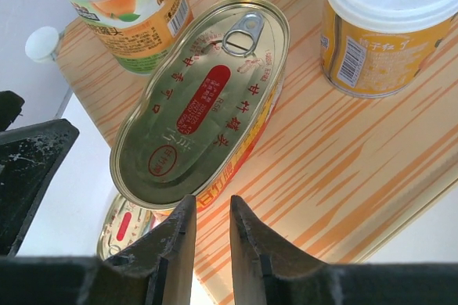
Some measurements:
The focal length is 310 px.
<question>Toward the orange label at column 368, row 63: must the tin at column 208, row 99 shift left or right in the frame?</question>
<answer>Right.</answer>
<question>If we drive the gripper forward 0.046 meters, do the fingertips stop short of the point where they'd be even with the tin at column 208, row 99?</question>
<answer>Yep.</answer>
